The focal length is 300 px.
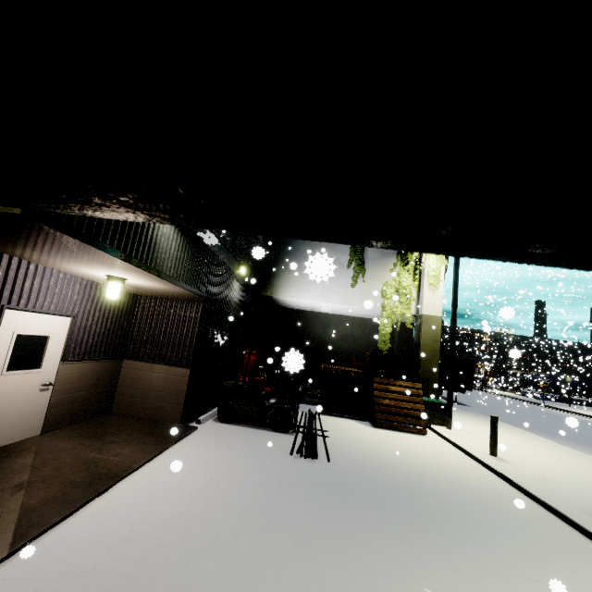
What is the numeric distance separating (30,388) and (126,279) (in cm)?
279

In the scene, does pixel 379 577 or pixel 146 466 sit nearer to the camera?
pixel 379 577

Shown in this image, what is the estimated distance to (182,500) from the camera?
15.1 feet

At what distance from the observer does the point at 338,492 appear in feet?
18.4

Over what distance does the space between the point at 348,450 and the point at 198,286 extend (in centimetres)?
614

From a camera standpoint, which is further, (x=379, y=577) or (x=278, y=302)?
(x=278, y=302)

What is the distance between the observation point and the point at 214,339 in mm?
10516

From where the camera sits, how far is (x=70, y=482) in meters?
4.57

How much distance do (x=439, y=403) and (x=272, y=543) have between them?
11013 millimetres

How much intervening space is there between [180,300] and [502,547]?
28.0ft

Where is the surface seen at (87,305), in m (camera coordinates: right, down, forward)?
(-4.91, 0.23, 6.96)

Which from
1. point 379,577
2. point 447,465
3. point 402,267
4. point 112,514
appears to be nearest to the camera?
point 379,577

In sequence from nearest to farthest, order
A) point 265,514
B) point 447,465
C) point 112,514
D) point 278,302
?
point 112,514, point 265,514, point 447,465, point 278,302

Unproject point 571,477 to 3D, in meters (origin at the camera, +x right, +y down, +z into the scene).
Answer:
(7.44, 4.92, 8.01)

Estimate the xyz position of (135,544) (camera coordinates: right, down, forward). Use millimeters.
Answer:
(-1920, 2971, 3541)

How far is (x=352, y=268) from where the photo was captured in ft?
52.5

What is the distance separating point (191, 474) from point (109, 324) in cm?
456

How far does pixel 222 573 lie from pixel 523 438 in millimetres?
13978

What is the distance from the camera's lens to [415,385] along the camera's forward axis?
1212 cm

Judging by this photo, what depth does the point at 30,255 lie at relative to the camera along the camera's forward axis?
4.88 metres

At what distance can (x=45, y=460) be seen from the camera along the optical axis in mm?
5145

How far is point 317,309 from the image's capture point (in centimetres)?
1870

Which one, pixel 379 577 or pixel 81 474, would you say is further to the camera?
pixel 81 474
